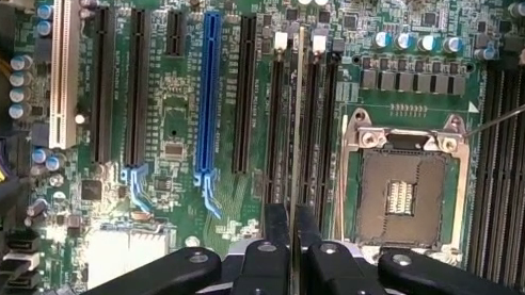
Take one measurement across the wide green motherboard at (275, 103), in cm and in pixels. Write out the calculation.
Actual size ≈ 26.7 cm
Edge pixels: (21, 112), (484, 96)
Size in pixels = √((484 - 21)² + (112 - 96)²) = 463 px
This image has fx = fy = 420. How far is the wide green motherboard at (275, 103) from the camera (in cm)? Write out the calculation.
Depth = focal length × actual size / size in pixels = 420 × 26.7 / 463 = 24.2 cm
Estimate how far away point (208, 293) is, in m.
0.096
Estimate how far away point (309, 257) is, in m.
0.108
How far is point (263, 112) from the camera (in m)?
0.242
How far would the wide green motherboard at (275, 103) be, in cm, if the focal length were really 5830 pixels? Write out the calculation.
Depth = focal length × actual size / size in pixels = 5830 × 26.7 / 463 = 336.2 cm
